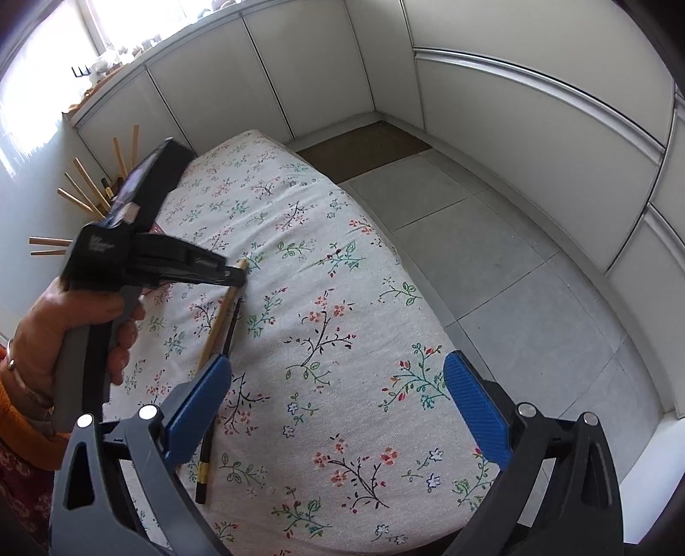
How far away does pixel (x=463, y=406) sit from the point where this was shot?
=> 85 millimetres.
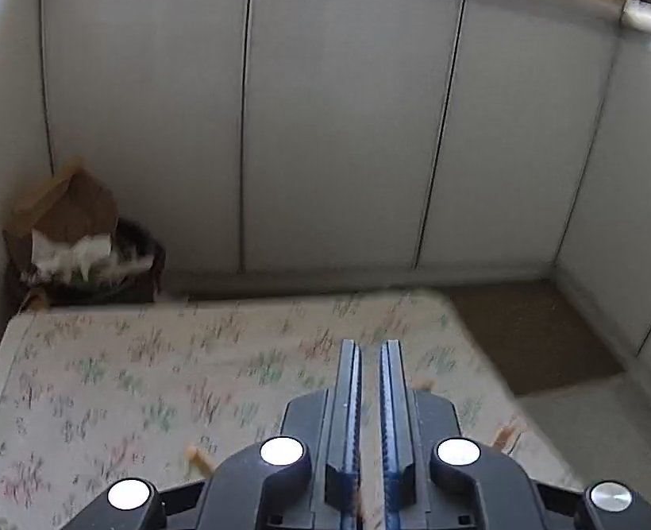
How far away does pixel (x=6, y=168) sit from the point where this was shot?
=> 671 millimetres.
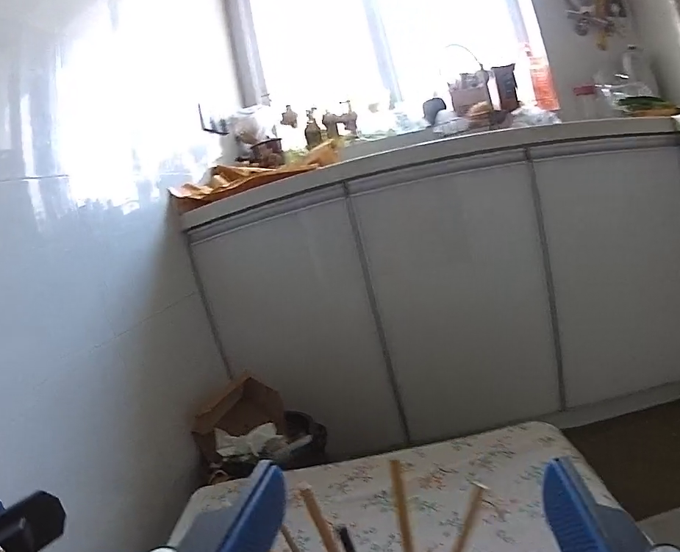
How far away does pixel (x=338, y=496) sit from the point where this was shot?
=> 566 millimetres.
